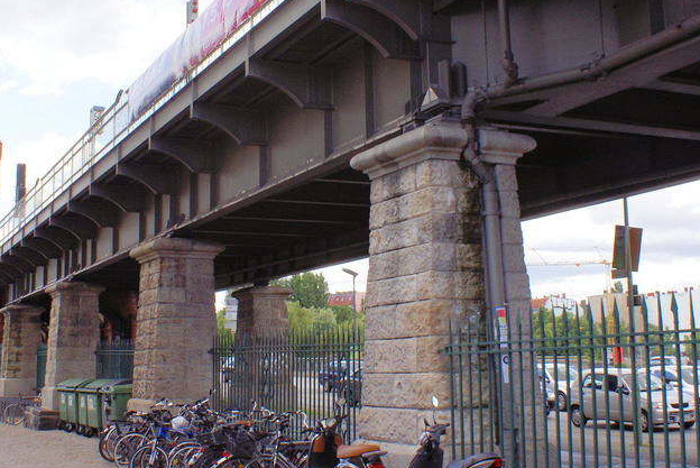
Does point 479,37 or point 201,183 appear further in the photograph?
point 201,183

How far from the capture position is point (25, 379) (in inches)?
1349

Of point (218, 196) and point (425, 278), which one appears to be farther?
point (218, 196)

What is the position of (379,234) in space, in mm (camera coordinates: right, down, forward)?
(322, -5, 10545)

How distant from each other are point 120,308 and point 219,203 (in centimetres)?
2949

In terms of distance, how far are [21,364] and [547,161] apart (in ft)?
86.4

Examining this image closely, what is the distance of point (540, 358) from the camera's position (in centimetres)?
919

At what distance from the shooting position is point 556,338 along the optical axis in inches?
327

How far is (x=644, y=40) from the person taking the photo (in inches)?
307

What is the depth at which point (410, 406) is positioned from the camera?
384 inches

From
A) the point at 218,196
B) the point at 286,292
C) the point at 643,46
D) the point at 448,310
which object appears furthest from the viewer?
the point at 286,292

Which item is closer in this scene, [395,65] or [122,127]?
[395,65]

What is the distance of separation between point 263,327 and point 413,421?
20395 mm

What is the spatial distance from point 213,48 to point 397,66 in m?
3.50

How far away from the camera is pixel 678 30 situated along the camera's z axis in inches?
294

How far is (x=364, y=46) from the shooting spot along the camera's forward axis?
37.4ft

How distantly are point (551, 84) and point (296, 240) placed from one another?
540 inches

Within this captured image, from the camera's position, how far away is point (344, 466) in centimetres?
966

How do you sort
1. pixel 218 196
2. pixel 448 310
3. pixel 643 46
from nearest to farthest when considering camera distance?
pixel 643 46
pixel 448 310
pixel 218 196

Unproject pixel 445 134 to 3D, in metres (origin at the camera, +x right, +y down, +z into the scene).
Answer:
(0.96, -1.01, 9.63)

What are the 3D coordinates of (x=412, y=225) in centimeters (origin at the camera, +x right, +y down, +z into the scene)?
(64, -10, 994)

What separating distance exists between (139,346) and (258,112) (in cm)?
674

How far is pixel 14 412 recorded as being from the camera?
101 ft
